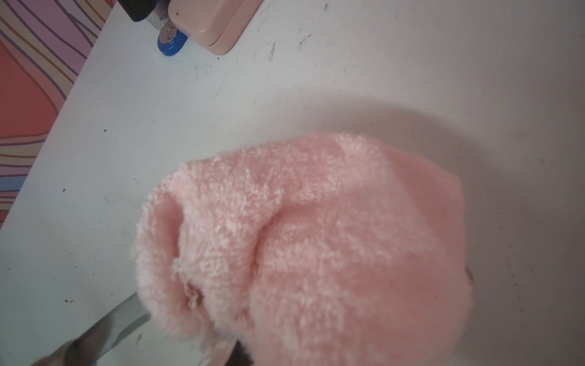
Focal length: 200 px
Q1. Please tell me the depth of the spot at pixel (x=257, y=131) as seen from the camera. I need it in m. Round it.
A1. 0.17 meters

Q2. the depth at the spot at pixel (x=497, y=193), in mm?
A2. 106 millimeters

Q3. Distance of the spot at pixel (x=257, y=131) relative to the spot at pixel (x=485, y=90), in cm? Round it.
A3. 15 centimeters

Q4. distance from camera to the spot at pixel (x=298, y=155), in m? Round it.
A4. 0.07 meters

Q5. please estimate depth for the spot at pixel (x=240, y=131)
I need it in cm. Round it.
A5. 18 centimeters

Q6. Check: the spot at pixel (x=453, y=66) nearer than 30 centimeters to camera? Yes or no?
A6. yes

